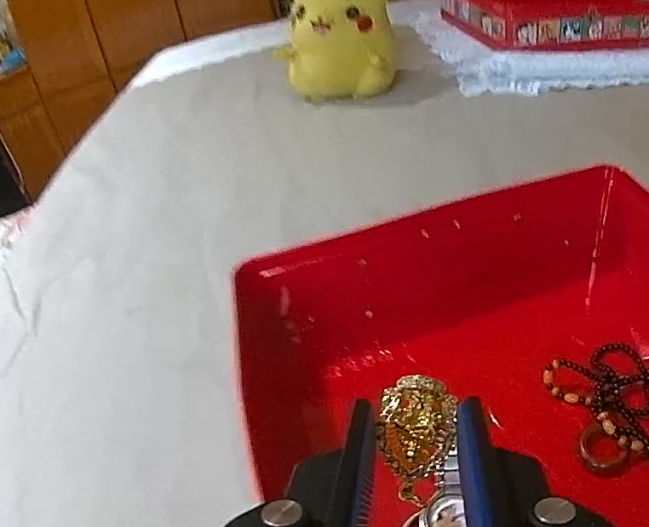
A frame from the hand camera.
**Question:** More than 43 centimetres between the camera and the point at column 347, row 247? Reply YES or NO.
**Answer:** NO

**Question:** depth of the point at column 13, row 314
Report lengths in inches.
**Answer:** 16.7 inches

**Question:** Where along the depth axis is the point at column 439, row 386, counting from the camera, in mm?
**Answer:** 122 millimetres

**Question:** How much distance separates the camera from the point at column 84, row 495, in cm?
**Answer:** 27.1 centimetres

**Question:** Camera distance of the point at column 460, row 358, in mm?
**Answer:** 292 millimetres

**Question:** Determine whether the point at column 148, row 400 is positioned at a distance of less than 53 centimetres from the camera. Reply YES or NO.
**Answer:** YES

